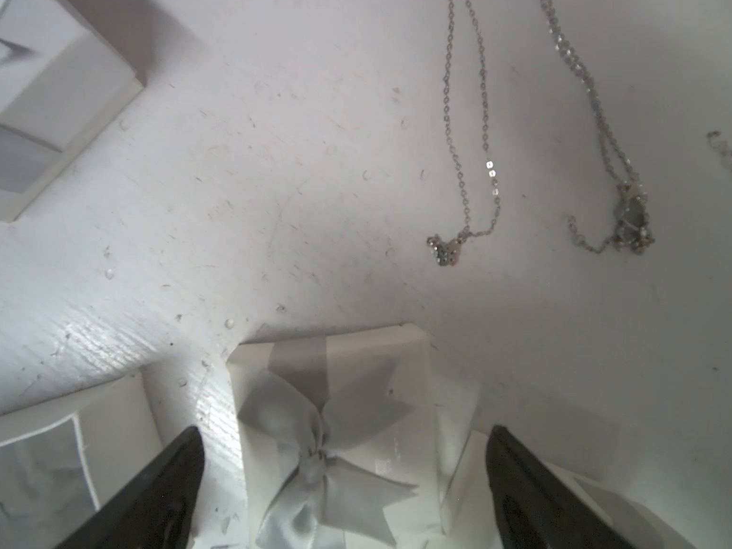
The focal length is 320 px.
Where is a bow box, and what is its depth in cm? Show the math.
Location: (334, 399)
Edge pixels: (243, 456), (436, 433)
Size in the image = √((436 − 243)² + (456 − 433)²) = 194 px
Real size ≈ 7.0 cm
Depth = focal length × real size / size in the image = 320 × 7.0 / 194 = 11.5 cm
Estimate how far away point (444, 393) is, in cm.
13.9
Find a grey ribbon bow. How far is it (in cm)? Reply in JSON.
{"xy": [331, 498], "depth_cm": 11.4}
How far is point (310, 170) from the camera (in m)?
0.132
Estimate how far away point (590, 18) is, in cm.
14.0
